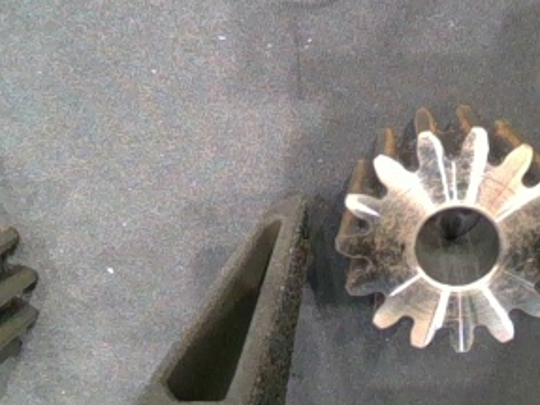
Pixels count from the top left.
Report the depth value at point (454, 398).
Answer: Approx. 0.139m
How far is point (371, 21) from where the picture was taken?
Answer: Approx. 0.117m
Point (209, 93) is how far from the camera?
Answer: Approx. 0.128m
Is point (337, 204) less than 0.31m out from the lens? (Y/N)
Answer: Y
